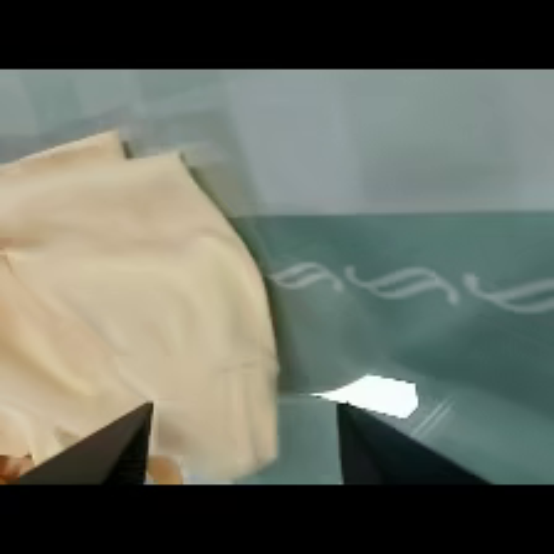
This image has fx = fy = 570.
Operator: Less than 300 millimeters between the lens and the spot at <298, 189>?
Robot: Yep
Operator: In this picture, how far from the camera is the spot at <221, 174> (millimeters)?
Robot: 192 millimeters
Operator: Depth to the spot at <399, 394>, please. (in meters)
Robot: 0.178 meters
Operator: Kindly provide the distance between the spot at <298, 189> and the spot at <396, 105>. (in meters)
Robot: 0.042 meters
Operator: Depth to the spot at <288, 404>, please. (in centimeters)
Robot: 22.3 centimeters
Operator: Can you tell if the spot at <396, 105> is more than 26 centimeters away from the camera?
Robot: Nope
